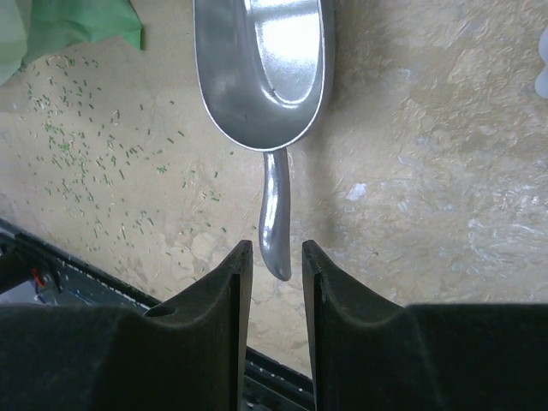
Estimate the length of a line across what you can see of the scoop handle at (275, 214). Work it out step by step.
True size ≈ 1.8 cm
Endpoints: (260, 215), (289, 214)
Size in pixels = √((289 − 260)² + (215 − 214)²) = 29 px
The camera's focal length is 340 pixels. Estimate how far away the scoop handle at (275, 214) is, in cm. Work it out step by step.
Distance = focal length × true size / size in pixels = 340 × 1.8 / 29 = 21.1 cm
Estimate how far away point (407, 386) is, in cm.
3.7
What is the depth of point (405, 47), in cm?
16.8
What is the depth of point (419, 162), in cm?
18.8
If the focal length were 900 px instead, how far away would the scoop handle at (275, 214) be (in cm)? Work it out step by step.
Distance = focal length × true size / size in pixels = 900 × 1.8 / 29 = 55.9 cm
